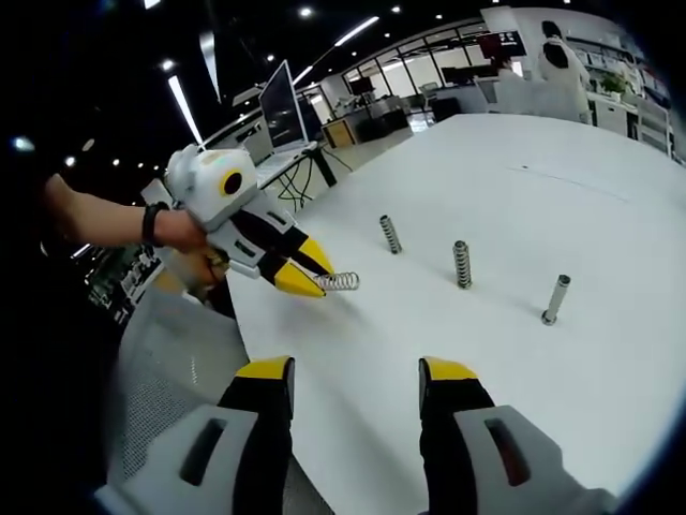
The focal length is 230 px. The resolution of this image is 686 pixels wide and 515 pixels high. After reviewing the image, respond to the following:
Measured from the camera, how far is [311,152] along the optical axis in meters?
0.499

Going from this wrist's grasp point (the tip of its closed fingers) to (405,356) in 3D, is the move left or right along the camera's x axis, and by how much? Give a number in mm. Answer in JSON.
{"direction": "right", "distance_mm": 46}

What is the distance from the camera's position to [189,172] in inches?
6.01

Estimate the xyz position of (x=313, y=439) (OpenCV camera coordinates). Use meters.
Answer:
(-0.037, 0.168, 0.166)

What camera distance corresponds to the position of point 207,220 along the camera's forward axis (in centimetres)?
17.6

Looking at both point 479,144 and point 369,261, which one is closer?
point 369,261

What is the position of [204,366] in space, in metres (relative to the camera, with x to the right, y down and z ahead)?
(-0.225, 0.157, 0.264)

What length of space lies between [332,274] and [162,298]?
293mm

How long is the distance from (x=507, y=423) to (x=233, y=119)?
21.707ft

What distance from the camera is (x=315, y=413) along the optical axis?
0.187m

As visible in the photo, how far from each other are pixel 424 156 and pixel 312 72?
630.2cm

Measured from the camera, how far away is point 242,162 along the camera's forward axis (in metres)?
0.175

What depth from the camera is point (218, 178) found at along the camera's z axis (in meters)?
0.160

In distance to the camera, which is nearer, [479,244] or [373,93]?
[479,244]

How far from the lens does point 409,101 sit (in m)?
4.374

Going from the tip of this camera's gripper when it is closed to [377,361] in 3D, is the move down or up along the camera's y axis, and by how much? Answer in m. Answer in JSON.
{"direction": "down", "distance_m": 0.035}

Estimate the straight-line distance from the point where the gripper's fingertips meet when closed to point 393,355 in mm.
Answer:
93

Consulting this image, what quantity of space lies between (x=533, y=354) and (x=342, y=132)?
17.526 ft

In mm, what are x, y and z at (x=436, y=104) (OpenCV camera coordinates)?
(1591, -2989, 3328)

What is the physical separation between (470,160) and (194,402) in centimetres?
68.3

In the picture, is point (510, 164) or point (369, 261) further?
point (510, 164)

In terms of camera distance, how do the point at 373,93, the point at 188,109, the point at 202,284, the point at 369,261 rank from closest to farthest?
1. the point at 369,261
2. the point at 202,284
3. the point at 188,109
4. the point at 373,93

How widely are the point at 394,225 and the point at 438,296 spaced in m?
0.167

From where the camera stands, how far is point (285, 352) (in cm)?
26.3

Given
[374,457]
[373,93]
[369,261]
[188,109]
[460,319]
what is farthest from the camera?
[373,93]

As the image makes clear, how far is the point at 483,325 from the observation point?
18.5cm

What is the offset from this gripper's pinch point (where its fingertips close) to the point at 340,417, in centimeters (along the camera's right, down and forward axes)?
(-1.6, 8.3, 5.1)
